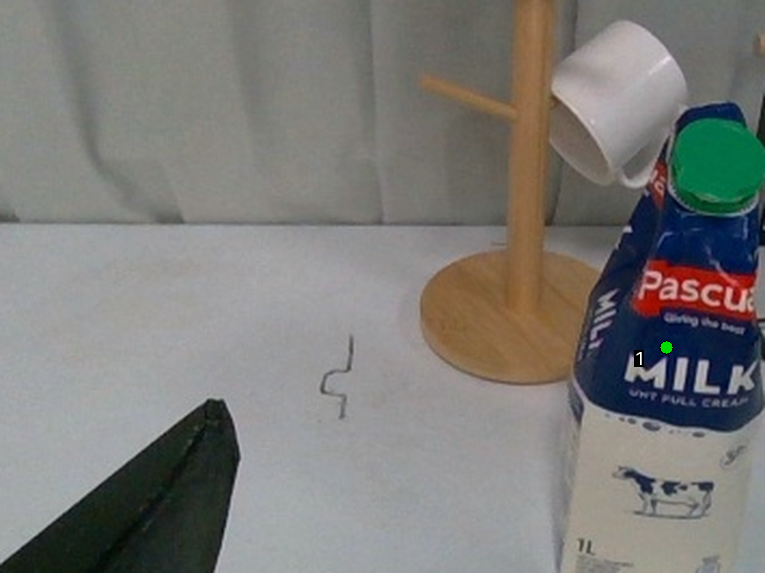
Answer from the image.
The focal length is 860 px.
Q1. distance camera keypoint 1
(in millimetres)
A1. 292 millimeters

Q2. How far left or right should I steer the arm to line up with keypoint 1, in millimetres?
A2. right: 50 millimeters

